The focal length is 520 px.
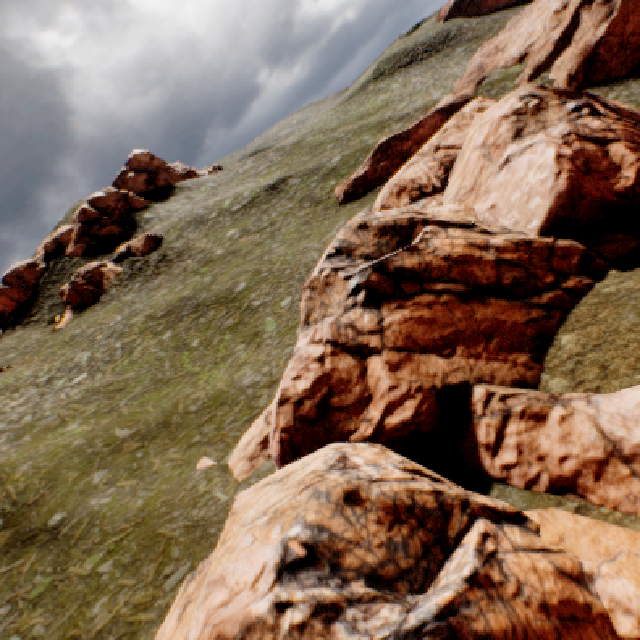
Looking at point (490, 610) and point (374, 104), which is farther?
point (374, 104)

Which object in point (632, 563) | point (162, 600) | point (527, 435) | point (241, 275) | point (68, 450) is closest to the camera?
point (632, 563)

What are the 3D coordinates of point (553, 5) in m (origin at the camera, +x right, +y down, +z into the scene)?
(23.73, -31.89, 49.52)

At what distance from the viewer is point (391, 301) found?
887 inches

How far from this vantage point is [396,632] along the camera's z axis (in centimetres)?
1073

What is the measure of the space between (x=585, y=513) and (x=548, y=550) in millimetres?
2194

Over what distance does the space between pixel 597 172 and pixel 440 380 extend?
1506 centimetres

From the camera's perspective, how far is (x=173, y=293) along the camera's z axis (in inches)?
2000

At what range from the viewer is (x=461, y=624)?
10.7 meters

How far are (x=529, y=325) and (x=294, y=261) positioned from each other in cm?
2390

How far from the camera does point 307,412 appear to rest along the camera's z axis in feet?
69.3

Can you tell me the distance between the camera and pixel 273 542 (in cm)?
1381

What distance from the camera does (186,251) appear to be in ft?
190

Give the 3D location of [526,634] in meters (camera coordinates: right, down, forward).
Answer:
(4.66, 7.07, 11.17)

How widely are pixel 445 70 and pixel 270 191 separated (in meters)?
28.8

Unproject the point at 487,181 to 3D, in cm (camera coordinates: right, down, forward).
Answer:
(1054, -866, 3120)

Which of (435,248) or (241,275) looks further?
(241,275)

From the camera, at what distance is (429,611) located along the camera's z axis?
11064mm

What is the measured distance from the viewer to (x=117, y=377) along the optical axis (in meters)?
42.1

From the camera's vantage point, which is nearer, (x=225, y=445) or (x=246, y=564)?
(x=246, y=564)

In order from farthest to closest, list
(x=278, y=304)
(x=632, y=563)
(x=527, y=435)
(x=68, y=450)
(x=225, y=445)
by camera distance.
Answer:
1. (x=278, y=304)
2. (x=68, y=450)
3. (x=225, y=445)
4. (x=527, y=435)
5. (x=632, y=563)

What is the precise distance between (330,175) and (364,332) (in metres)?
38.0

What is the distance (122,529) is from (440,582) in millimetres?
18450
